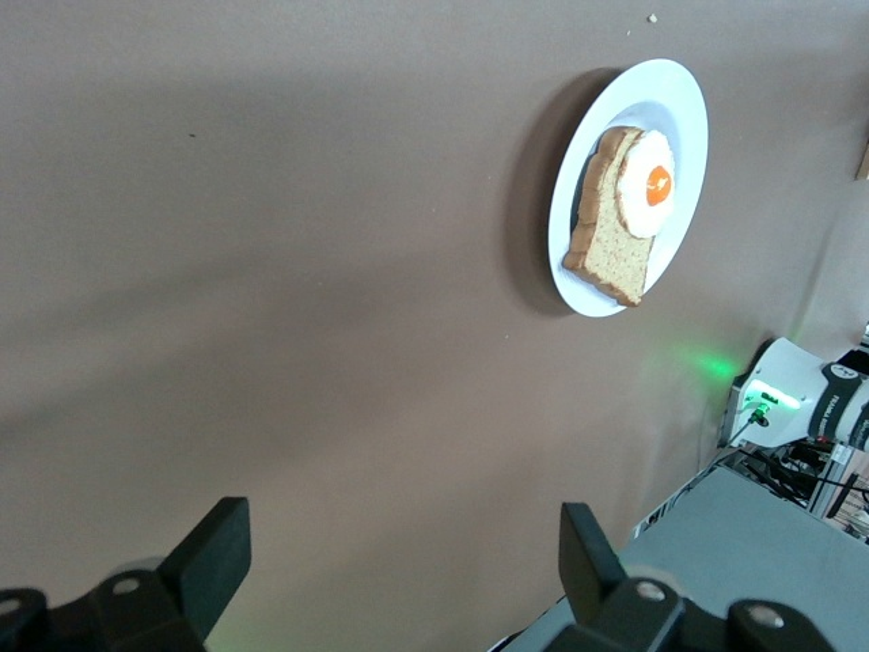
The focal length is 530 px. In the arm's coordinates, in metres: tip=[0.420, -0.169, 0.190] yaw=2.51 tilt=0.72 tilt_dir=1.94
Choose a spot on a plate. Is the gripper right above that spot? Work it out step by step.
Plate: at (656, 94)
Where the gripper would land: (219, 322)
Offset right in the picture ≈ 0.362 m
Offset up in the picture ≈ 0.112 m
Picture right, in the arm's axes = (cos(yaw), sin(yaw)) = (cos(2.51), sin(2.51)) = (-0.807, 0.590)
Picture up, in the arm's axes = (-sin(yaw), cos(yaw)) = (-0.590, -0.807)
Move = offset right × picture right + offset up × picture up = 0.362 × (-0.807, 0.590) + 0.112 × (-0.590, -0.807) = (-0.358, 0.123) m
Goal = tip + move = (0.420, -0.169) + (-0.358, 0.123) = (0.062, -0.046) m
Length of the move = √((-0.358)² + 0.123²) = 0.379 m
Lined up (within 0.02 m)? 0.379 ≥ 0.02, so no
